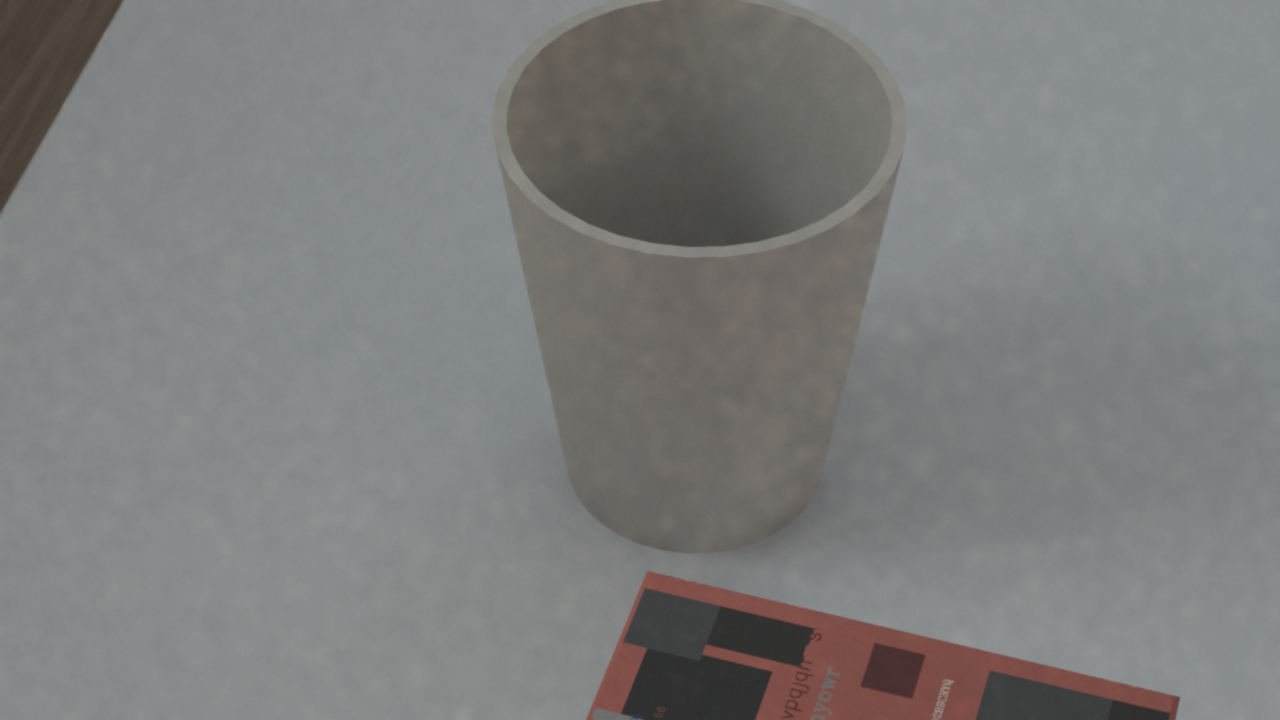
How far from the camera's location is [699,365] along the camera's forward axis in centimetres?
56.3

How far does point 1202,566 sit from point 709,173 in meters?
0.141

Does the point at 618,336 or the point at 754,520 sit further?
the point at 754,520

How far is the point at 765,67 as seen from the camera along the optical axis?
1.971 ft

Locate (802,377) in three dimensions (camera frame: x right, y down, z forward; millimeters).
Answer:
(34, 4, 578)

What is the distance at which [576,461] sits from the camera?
614 millimetres

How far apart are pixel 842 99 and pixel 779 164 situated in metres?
0.029

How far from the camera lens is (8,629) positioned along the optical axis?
23.73 inches

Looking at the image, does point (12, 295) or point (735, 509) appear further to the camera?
point (12, 295)

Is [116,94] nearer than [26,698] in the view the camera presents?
No

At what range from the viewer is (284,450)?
0.640 metres

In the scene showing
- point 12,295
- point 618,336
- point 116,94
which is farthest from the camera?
point 116,94

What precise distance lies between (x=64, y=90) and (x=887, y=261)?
2.791 ft

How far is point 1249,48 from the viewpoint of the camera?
74.3cm

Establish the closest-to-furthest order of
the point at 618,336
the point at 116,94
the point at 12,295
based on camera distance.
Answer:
the point at 618,336 < the point at 12,295 < the point at 116,94

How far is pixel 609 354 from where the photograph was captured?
568mm

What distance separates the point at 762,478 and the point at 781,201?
64 millimetres

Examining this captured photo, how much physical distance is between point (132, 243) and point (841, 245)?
219 millimetres

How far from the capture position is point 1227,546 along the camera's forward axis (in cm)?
61.8

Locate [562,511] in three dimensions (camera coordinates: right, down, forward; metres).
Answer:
(-0.018, 0.034, 0.626)

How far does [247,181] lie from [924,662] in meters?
0.389

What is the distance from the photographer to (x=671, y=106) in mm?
610

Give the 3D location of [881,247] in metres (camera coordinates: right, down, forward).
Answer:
(0.060, -0.028, 0.688)
